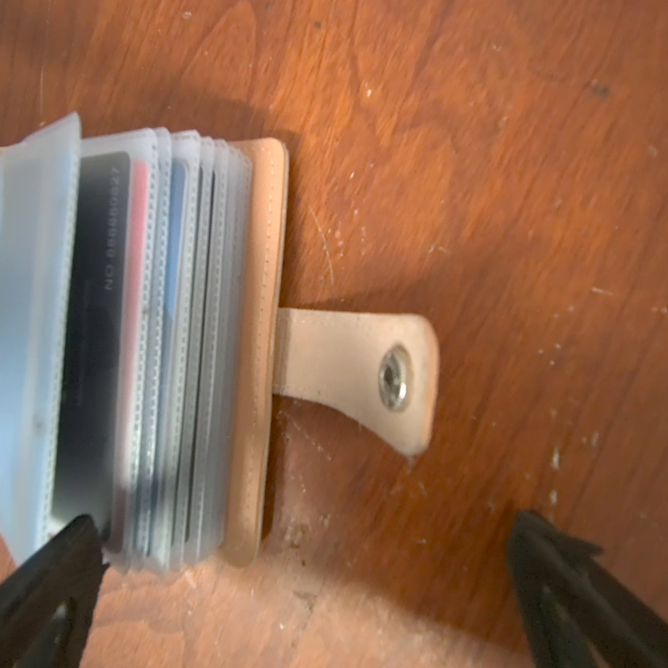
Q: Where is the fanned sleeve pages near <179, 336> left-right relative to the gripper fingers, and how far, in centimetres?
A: left 3.0 centimetres
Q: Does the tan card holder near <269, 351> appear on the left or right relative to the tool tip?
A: left
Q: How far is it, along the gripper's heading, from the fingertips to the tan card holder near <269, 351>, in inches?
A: about 1.0 inches
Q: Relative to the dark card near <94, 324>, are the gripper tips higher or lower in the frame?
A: lower
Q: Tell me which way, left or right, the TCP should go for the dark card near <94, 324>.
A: left
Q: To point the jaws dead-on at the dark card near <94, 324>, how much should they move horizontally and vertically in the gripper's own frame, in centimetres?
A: left 4.8 centimetres, then up 4.3 centimetres
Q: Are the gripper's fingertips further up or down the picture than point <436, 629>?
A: up
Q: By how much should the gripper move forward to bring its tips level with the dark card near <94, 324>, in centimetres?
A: about 1.7 centimetres
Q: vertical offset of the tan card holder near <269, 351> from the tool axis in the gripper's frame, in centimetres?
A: up 3.1 centimetres
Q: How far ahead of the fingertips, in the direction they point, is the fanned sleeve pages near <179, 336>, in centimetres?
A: about 1.7 centimetres
